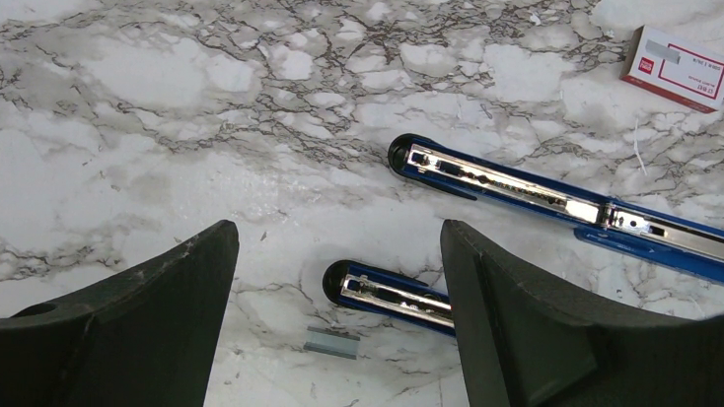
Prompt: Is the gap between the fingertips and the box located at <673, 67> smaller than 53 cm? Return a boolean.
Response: true

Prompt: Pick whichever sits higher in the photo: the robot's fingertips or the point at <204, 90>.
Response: the point at <204, 90>

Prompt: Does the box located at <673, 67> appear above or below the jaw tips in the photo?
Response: above

